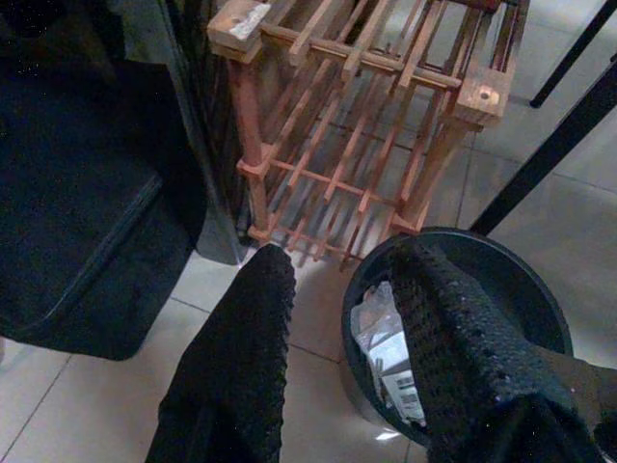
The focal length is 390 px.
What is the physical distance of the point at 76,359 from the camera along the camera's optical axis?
619 millimetres

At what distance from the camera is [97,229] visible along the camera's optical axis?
470 mm

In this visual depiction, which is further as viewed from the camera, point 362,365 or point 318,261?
point 318,261

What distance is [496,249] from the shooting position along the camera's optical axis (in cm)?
49.7

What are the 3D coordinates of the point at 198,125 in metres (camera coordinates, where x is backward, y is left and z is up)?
(-0.422, 0.124, 0.113)

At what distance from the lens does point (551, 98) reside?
3.023ft

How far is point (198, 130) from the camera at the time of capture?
0.427 metres

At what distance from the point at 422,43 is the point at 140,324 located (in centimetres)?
54.9

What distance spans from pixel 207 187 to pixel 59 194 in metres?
0.185

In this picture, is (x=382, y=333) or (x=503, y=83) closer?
(x=503, y=83)

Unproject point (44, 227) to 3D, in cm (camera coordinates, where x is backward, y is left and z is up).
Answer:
(-46.9, 32.4, 0.5)

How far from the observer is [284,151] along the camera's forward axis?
1.820ft

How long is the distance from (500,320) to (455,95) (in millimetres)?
291

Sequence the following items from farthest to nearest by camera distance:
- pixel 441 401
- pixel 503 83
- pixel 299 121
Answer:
pixel 299 121 → pixel 503 83 → pixel 441 401

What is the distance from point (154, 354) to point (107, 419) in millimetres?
109

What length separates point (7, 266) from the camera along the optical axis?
1.462 feet

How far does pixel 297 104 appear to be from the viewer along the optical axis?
1.794 ft

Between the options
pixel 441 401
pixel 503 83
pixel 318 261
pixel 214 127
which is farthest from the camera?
pixel 318 261

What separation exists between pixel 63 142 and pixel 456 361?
0.603 meters

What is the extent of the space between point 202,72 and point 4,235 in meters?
0.314

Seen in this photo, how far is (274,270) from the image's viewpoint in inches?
3.37

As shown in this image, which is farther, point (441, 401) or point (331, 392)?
point (331, 392)

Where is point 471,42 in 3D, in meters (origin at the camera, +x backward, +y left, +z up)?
(-0.346, -0.141, 0.167)
